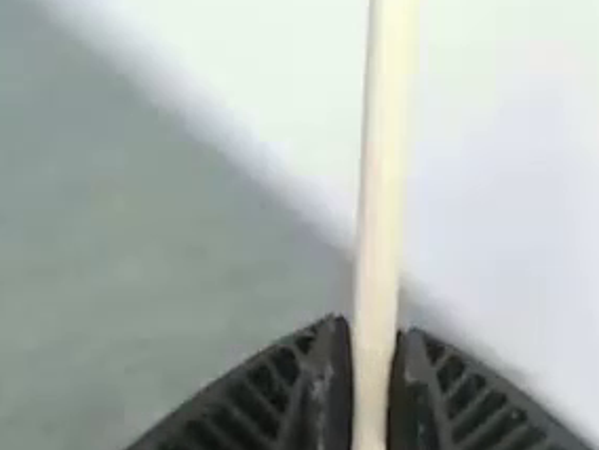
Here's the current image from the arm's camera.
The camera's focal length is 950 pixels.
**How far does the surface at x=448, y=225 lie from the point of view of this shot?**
Maybe 56.1 centimetres.

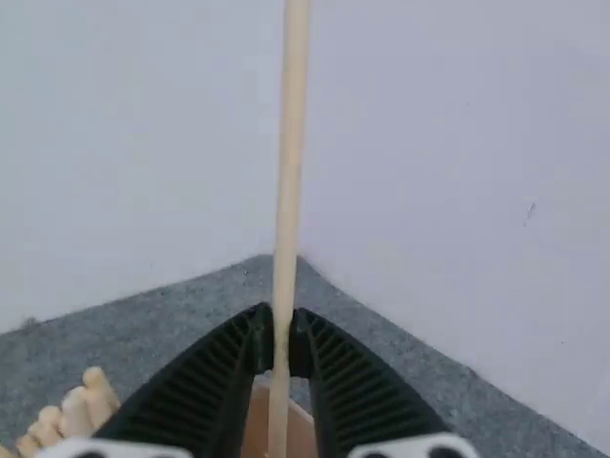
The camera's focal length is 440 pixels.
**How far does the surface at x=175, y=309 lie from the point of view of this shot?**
Maybe 48.5 centimetres.

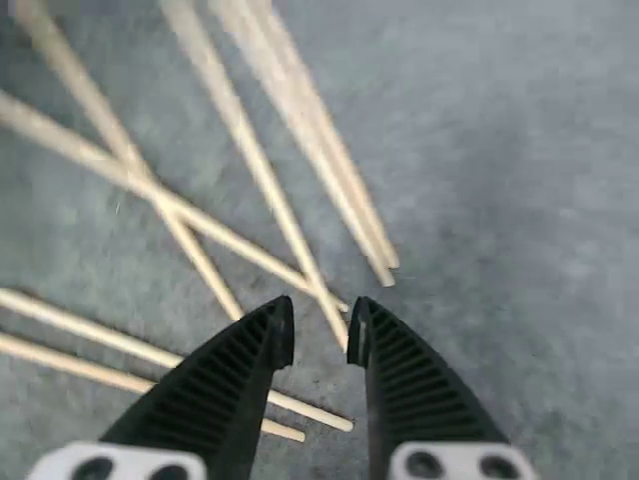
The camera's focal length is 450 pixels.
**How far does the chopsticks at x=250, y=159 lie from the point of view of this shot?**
Maybe 21.9 centimetres.

